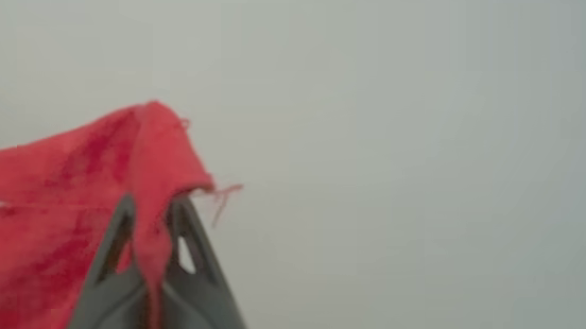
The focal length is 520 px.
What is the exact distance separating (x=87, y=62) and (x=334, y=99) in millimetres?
191

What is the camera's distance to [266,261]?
0.447m

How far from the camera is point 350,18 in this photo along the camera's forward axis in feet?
1.261

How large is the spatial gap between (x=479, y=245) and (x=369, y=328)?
11.0 cm

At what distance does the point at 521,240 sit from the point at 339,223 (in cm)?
13.0

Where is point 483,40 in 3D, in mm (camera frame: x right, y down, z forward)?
(122, -83, 392)

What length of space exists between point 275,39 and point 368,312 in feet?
0.782

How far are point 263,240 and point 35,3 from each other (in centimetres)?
26.5

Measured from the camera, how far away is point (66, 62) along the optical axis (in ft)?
1.270

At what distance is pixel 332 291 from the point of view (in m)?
0.457

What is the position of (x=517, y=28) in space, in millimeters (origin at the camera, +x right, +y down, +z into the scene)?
(142, -90, 390)

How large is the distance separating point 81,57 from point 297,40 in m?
0.166

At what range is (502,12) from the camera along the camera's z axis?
387 millimetres

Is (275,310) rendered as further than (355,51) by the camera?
Yes

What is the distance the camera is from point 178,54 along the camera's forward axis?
15.28 inches

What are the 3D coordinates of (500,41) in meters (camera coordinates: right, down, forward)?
(0.133, -0.082, 0.393)

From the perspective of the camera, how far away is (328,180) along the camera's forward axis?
42.3cm

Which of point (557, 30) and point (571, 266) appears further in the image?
point (571, 266)

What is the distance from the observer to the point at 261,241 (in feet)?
1.445

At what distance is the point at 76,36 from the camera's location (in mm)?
381
